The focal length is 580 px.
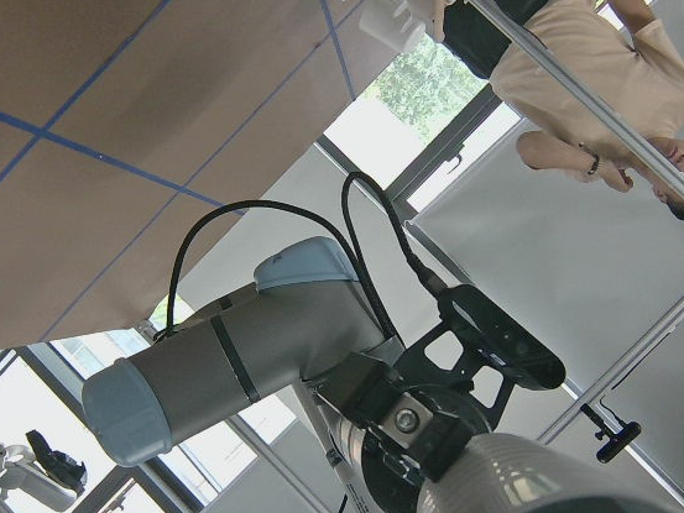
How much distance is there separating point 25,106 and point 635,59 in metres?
1.690

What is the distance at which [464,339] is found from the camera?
1.200ft

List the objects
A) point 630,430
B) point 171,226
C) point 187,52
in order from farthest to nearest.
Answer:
point 630,430 > point 171,226 > point 187,52

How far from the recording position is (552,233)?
260.5 centimetres

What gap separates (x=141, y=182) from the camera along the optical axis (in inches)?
36.96

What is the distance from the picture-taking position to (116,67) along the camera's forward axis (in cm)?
68.7

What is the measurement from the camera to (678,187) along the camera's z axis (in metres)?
1.325

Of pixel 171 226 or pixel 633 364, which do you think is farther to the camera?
pixel 633 364

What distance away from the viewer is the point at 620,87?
68.09 inches

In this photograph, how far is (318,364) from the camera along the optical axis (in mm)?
432

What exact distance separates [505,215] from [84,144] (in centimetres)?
218.7

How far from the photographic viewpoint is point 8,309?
0.922 m

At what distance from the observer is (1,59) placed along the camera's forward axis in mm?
555

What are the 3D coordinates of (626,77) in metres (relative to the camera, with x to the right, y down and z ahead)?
(0.859, -0.542, 1.723)

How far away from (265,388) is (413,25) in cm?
64.6

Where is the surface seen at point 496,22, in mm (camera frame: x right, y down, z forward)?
(370, -560, 1381)

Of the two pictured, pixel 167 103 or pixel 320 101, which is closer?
pixel 167 103

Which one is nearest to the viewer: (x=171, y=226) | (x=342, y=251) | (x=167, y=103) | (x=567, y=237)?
(x=342, y=251)

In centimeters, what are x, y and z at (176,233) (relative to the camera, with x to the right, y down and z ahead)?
(-34.5, -4.9, 121.4)

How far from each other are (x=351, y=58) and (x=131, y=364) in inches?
38.56

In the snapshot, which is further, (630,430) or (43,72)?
(630,430)

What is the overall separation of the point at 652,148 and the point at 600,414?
2.103ft

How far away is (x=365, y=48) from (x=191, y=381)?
101.4cm
